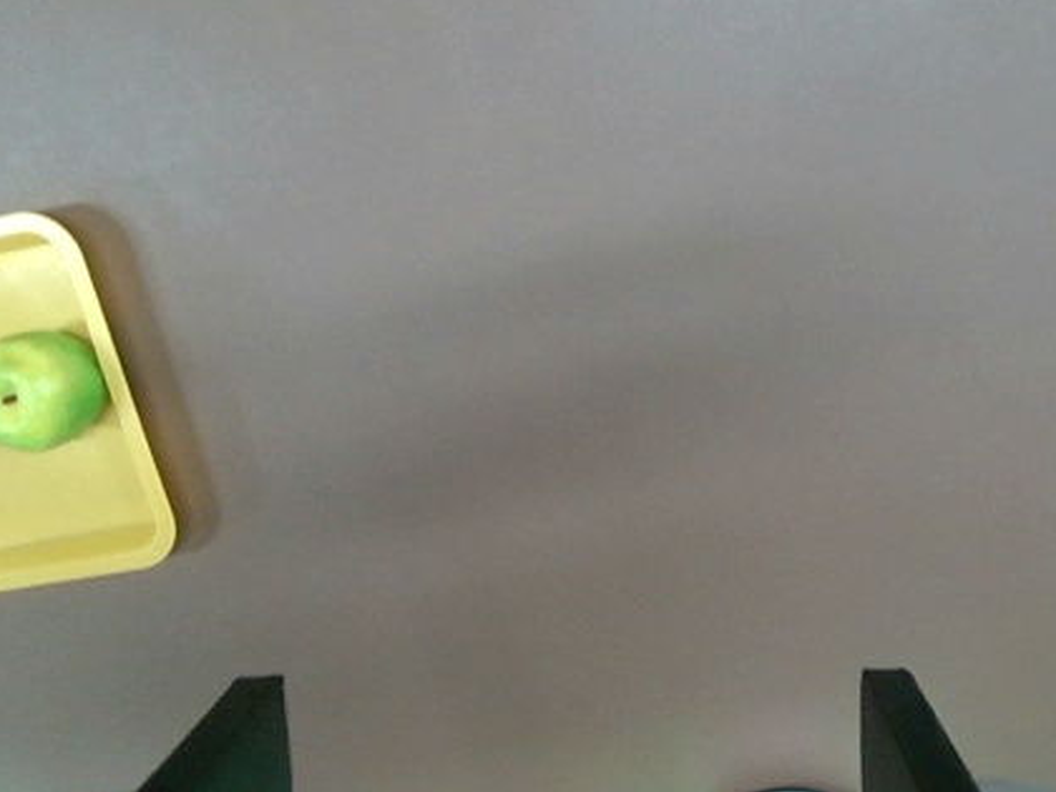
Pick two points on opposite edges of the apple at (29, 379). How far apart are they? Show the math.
Real size ≈ 7.8 cm
Edges: (14, 335), (52, 447)
Size in the image = √((52 − 14)² + (447 − 335)²) = 118 px
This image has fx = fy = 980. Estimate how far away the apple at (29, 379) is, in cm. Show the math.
Distance = focal length × real size / size in the image = 980 × 7.8 / 118 = 64.8 cm
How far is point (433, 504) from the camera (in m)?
0.702
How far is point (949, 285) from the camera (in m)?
0.622
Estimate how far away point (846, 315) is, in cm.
63.4
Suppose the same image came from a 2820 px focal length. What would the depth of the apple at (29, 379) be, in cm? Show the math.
Distance = focal length × real size / size in the image = 2820 × 7.8 / 118 = 186.4 cm
